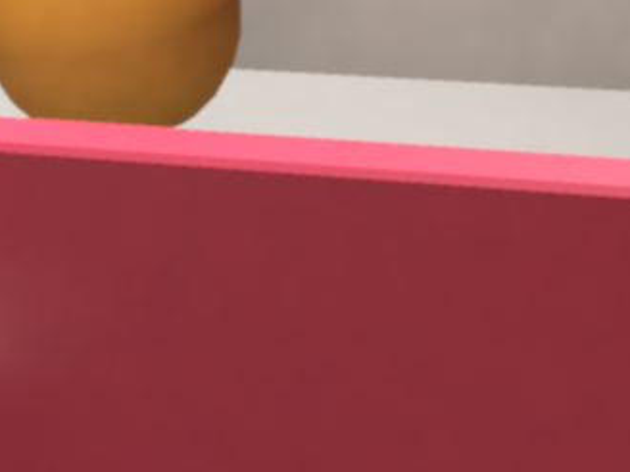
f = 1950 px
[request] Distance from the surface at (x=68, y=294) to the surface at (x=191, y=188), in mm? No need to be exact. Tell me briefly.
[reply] Around 23mm, point to point.
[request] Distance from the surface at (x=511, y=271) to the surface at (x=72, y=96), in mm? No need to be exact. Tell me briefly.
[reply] Around 269mm, point to point.
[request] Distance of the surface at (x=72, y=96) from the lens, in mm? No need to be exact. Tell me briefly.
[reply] Maybe 484mm.
